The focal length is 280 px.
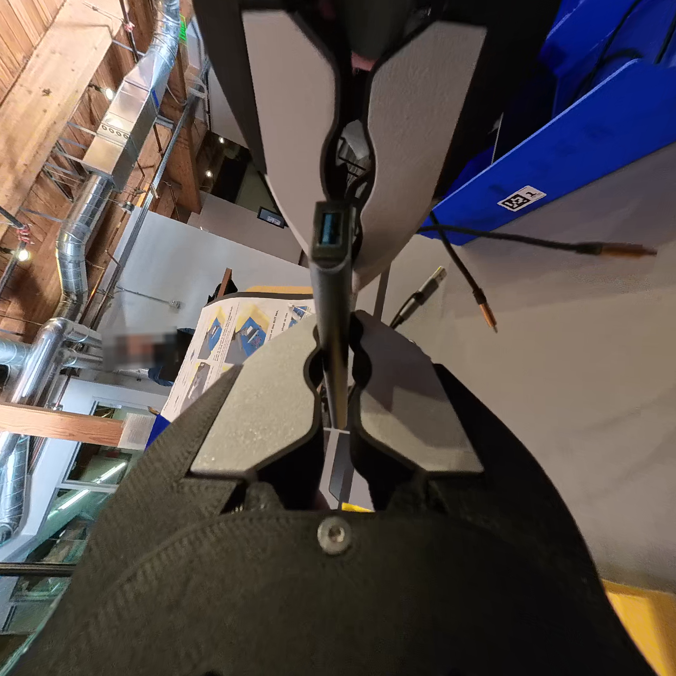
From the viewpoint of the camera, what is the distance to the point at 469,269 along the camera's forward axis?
1.408 ft

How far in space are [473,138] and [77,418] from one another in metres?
3.11

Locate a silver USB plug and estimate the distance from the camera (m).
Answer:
(431, 280), 0.462 m

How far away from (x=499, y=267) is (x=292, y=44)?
1.235 feet

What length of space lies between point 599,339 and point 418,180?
262 millimetres

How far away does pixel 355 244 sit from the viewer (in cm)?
11.7

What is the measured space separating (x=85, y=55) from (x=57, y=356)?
291.9 cm

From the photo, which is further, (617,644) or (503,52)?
(503,52)

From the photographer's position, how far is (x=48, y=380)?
2.56 m

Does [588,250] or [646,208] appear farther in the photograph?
[588,250]

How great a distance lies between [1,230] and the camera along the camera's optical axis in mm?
2364

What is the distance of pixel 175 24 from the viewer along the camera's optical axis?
10.757 ft

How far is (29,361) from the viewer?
2402 mm

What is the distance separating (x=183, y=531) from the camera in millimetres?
50

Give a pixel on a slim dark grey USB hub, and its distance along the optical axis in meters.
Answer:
[331,292], 0.075 meters

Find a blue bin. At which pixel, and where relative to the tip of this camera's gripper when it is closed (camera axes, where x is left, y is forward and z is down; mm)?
(603, 128), offset (-216, 88, -160)

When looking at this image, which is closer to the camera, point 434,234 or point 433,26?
point 433,26

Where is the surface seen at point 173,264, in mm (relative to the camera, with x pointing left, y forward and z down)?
(2601, 4481, -1154)

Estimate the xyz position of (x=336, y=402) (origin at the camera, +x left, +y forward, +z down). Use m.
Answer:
(0.001, 0.132, 0.030)

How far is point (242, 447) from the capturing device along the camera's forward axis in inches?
2.67
